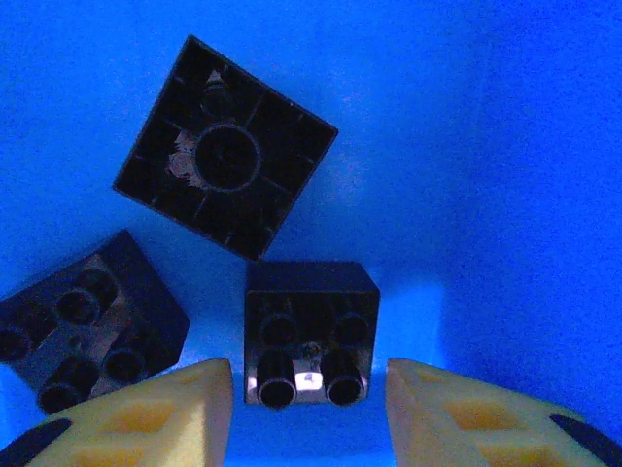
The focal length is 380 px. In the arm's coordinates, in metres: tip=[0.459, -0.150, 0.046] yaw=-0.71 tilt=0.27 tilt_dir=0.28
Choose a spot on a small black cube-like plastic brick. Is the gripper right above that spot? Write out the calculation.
Small black cube-like plastic brick: at (311, 330)
Spot straight below the gripper: (308, 377)
Offset right in the image ≈ 0.001 m
Offset up in the image ≈ 0.013 m
Image right, in the arm's axes = (cos(yaw), sin(yaw)) = (cos(-0.71), sin(-0.71)) = (0.758, -0.652)
Image up, in the arm's axes = (-sin(yaw), cos(yaw)) = (0.652, 0.758)
Move = offset right × image right + offset up × image up = 0.001 × (0.758, -0.652) + 0.013 × (0.652, 0.758) = (0.009, 0.009) m
New position = tip + move = (0.459, -0.150) + (0.009, 0.009) = (0.468, -0.141) m
Length of the move = √(0.009² + 0.009²) = 0.013 m
Lined up (within 0.02 m)? 0.013 < 0.02, so yes
